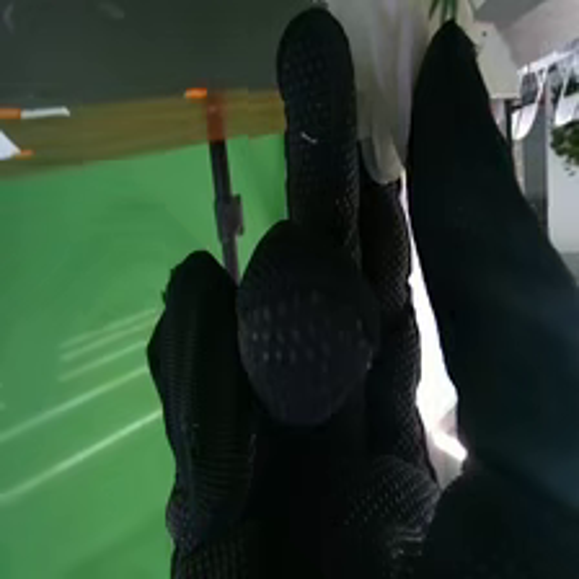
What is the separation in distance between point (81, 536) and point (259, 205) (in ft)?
3.092

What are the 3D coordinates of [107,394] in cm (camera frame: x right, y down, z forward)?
(-65.8, 21.4, 103.0)

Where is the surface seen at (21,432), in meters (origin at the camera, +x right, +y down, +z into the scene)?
(-0.868, 0.263, 0.931)

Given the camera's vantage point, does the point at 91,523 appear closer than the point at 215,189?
No

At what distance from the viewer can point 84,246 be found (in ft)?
3.227

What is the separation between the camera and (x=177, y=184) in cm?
108.8

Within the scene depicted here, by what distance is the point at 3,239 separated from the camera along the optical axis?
899 millimetres

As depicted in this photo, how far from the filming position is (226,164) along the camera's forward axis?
0.381 meters

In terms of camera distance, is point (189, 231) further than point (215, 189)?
Yes

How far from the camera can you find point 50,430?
0.962m

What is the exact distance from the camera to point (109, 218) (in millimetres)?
1007

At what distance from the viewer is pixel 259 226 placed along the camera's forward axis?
1.261 m

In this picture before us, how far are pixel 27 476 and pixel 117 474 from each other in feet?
0.831

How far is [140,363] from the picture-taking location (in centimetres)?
107.2

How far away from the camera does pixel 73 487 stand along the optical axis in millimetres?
994

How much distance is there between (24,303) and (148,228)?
38.8 cm

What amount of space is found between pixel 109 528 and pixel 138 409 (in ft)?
0.835

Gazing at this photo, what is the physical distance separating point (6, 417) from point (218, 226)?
1002 mm

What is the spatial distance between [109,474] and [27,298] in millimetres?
423

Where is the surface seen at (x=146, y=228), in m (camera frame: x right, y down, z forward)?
(-0.531, -0.120, 1.055)
